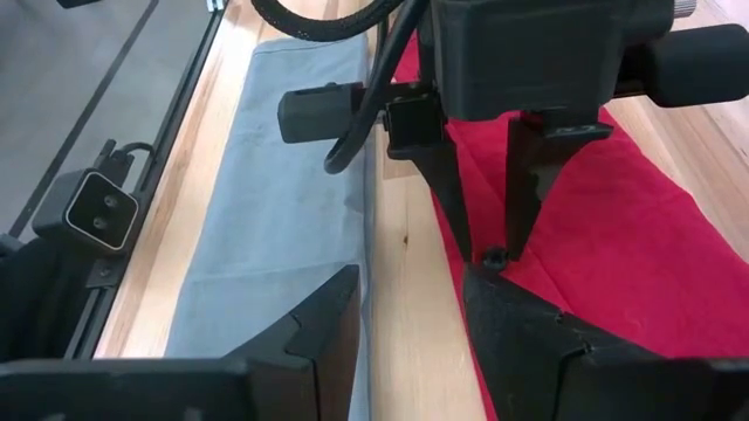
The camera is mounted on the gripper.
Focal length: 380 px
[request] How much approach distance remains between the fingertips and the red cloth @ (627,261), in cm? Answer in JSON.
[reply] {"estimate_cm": 7.5}
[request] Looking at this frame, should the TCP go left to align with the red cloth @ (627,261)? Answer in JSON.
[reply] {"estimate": false}
